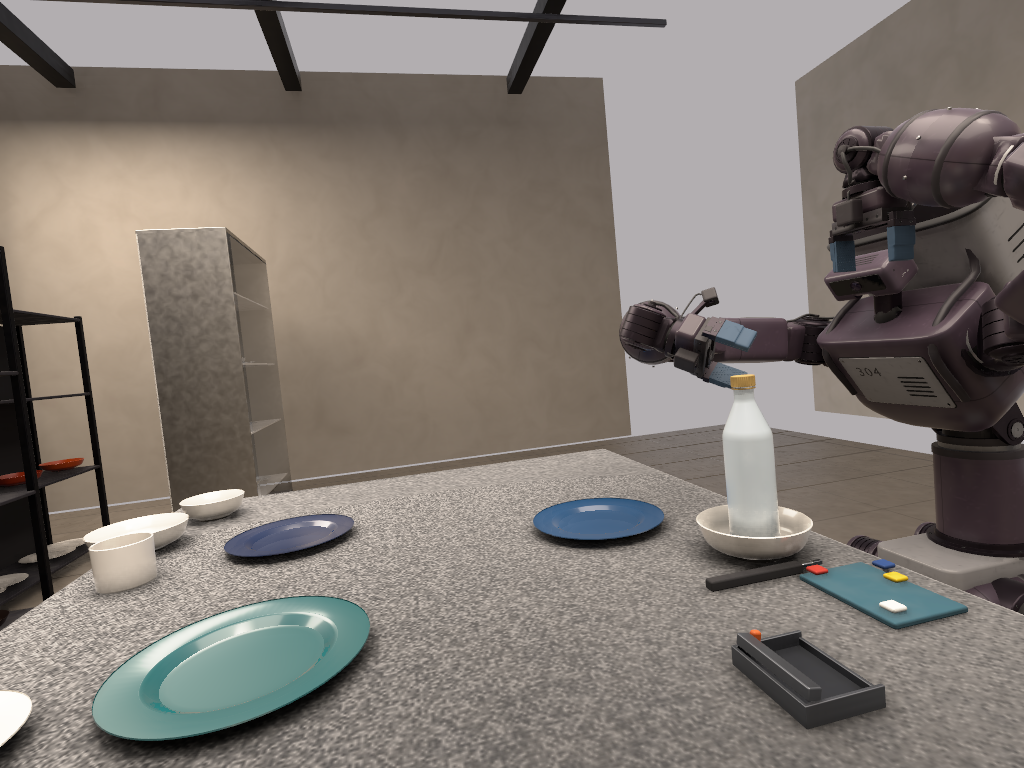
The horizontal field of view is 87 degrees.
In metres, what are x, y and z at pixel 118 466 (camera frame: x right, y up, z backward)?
(-3.877, -0.813, -5.292)

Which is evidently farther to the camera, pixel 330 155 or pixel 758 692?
pixel 330 155

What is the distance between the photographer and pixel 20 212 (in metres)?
5.040

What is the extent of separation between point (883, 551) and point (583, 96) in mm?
6201

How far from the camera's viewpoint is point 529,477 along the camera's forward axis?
142.7cm

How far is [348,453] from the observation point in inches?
226.96

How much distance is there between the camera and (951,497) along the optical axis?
3.862ft

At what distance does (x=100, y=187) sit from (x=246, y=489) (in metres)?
3.664

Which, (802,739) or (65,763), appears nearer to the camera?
(802,739)

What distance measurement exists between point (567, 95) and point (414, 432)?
421.0 cm

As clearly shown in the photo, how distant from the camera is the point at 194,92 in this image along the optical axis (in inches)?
209.53

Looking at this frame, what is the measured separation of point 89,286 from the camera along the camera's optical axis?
5.184m

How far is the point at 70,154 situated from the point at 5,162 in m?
0.540

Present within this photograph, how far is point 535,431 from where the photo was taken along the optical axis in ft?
20.380

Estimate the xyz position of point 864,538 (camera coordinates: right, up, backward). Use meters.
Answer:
(0.924, -0.405, -1.408)

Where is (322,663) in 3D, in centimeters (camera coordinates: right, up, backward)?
(-20.6, -30.4, -58.5)

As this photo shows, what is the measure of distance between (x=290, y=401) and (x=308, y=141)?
2.706 m

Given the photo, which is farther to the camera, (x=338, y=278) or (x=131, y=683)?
(x=338, y=278)

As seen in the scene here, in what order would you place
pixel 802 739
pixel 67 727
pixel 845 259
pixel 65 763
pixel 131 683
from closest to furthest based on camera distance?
pixel 802 739, pixel 65 763, pixel 67 727, pixel 131 683, pixel 845 259

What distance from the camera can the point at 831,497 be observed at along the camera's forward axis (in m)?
3.459

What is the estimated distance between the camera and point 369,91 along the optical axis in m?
5.682

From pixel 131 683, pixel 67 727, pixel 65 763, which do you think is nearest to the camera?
pixel 65 763

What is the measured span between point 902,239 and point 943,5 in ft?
20.765
